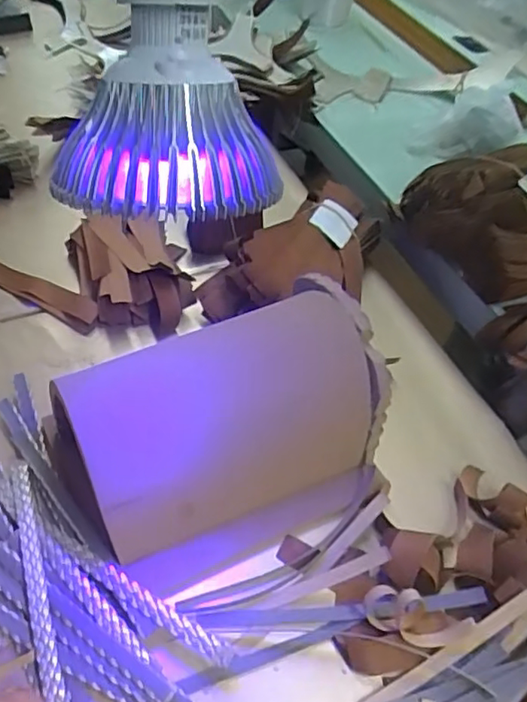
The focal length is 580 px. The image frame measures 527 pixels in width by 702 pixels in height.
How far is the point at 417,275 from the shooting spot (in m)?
0.56

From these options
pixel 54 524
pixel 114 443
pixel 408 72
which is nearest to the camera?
pixel 114 443

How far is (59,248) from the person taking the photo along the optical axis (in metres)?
0.55

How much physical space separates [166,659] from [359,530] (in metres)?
0.15

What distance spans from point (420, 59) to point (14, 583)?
27.92 inches

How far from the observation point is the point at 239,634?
354 millimetres

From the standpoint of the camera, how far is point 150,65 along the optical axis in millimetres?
206

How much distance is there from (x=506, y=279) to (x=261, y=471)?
252mm

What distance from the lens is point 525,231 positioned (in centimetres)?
52.6

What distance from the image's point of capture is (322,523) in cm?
41.0

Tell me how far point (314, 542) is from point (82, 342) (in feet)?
0.81

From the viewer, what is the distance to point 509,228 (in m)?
0.52

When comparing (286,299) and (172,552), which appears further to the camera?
(286,299)

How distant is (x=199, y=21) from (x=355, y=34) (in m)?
0.67

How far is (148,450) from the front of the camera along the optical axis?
1.142 feet

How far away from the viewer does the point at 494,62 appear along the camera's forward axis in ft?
2.38

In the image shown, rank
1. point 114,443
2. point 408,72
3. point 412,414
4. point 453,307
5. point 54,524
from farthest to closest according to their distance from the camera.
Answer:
point 408,72, point 453,307, point 412,414, point 54,524, point 114,443

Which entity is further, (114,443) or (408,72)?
(408,72)

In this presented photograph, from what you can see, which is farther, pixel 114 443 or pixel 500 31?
pixel 500 31

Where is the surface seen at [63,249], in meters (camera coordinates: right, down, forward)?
(-0.197, -0.098, 0.552)

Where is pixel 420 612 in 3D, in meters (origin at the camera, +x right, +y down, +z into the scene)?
(0.092, 0.161, 0.367)

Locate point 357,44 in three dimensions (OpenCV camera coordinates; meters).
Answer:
(0.105, -0.376, 0.790)

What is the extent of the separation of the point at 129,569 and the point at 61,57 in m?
0.68
